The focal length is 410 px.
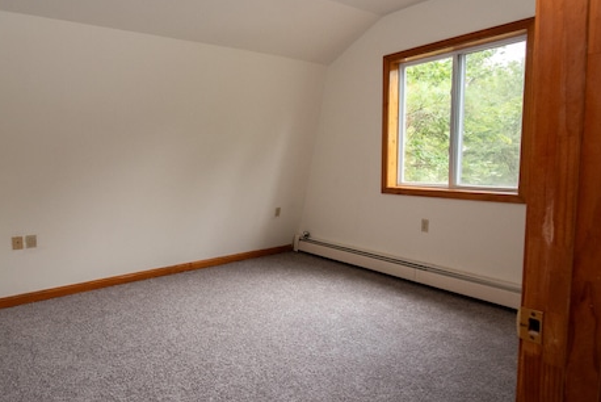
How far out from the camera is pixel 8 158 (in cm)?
280

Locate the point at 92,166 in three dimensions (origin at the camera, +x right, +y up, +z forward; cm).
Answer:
(-164, 27, 318)

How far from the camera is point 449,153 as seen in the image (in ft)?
11.7

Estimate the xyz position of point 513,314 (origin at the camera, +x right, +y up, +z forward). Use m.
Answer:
(1.49, -0.80, 2.97)

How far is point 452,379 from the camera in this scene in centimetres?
213

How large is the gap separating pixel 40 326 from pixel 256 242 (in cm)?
236

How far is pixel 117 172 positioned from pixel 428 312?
105 inches

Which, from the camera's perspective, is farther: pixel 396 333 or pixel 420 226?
pixel 420 226

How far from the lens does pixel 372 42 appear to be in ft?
12.7

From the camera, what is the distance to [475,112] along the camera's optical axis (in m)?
3.38

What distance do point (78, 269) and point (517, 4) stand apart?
3.88 meters

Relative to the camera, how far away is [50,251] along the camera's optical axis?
3.19m

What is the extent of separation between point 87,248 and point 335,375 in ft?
7.78

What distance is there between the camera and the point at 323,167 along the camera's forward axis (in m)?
4.58

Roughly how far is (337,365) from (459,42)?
101 inches

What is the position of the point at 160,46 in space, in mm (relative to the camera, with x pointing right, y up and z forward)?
(-1074, 1179, 3116)

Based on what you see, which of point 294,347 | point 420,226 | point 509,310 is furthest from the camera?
point 420,226

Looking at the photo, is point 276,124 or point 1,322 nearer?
point 1,322

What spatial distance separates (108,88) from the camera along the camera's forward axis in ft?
9.92

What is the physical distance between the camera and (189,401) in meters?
1.88

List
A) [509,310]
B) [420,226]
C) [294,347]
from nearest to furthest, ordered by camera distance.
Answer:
[294,347] → [509,310] → [420,226]

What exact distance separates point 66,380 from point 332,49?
343 centimetres
